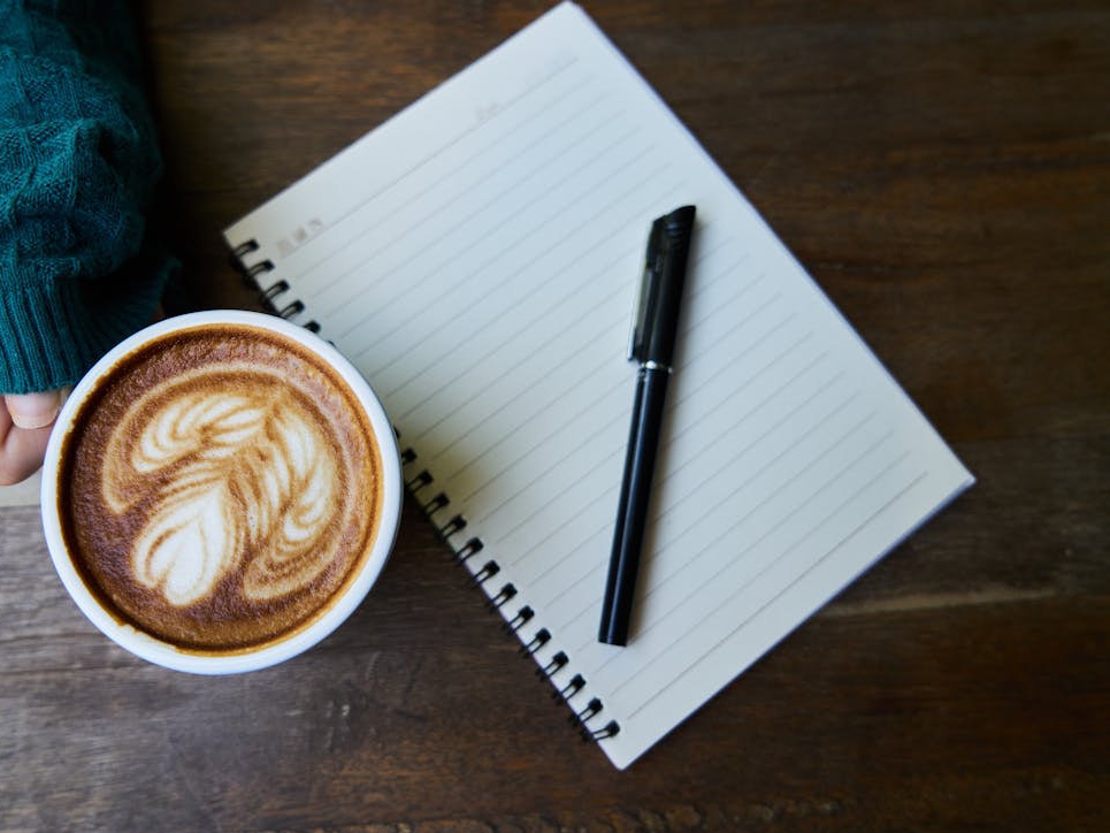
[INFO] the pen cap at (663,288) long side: 52 millimetres
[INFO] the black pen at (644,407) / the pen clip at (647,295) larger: The black pen
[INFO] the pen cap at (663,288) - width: 13 millimetres
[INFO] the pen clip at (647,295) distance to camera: 370 millimetres
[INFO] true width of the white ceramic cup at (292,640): 98 millimetres
